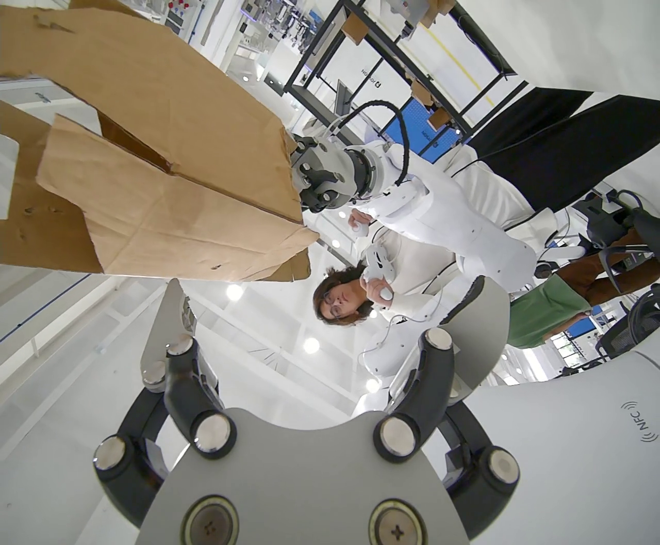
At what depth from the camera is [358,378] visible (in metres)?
4.587

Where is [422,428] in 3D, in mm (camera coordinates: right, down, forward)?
(28, 43, 61)

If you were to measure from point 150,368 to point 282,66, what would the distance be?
6055 mm

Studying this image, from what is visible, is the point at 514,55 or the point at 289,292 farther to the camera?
the point at 289,292

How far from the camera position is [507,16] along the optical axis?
28.4 cm

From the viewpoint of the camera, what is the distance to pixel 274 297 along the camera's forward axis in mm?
4621

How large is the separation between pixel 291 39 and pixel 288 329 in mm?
5169

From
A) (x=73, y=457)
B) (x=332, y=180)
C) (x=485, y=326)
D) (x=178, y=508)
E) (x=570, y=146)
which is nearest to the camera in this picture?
(x=178, y=508)

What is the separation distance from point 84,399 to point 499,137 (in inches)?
197.35

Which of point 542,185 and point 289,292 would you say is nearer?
point 542,185

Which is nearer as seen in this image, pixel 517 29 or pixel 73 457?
pixel 517 29

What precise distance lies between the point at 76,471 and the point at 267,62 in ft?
23.498

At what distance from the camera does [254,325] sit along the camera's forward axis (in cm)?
429.5

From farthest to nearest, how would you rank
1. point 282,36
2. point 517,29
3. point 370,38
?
1. point 282,36
2. point 370,38
3. point 517,29

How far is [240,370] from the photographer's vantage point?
152.41 inches

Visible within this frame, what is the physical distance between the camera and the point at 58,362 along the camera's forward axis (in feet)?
10.633

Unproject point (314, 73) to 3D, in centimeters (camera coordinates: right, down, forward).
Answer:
(0.0, -96.2, 123.7)

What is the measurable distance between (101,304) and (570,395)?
5.002m

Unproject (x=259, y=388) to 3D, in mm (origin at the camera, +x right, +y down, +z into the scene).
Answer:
(-884, 1993, 3865)

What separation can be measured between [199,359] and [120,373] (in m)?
4.760

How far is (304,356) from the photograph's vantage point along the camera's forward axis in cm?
438.7

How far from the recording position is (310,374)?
4.238 metres

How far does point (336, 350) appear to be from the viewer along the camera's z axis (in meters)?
4.647
